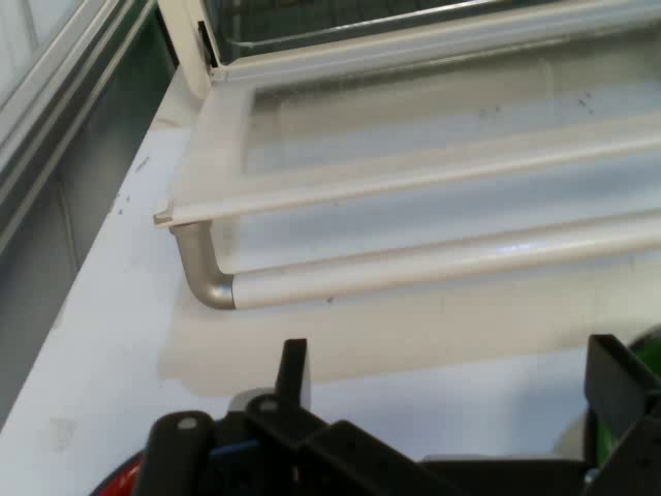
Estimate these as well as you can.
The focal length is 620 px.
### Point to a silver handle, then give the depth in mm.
(413, 271), 307 millimeters

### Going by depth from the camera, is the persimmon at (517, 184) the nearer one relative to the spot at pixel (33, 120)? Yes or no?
I don't see a persimmon.

